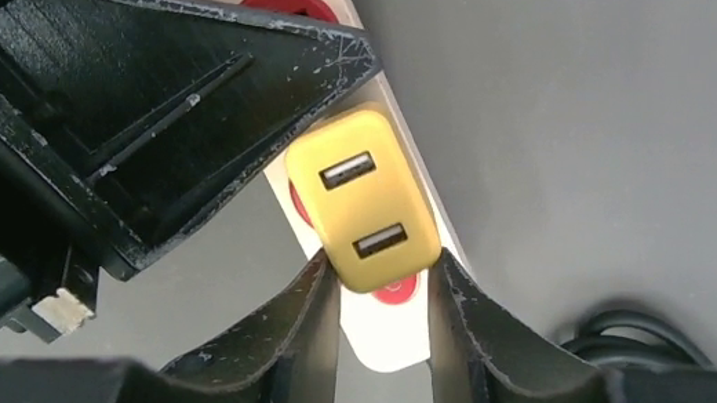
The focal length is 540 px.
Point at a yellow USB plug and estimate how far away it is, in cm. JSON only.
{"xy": [352, 177], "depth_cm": 12.6}
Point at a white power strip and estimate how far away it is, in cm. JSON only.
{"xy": [386, 333], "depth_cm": 20.0}
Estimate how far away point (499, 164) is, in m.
0.219
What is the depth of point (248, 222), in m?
0.230
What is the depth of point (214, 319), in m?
0.246
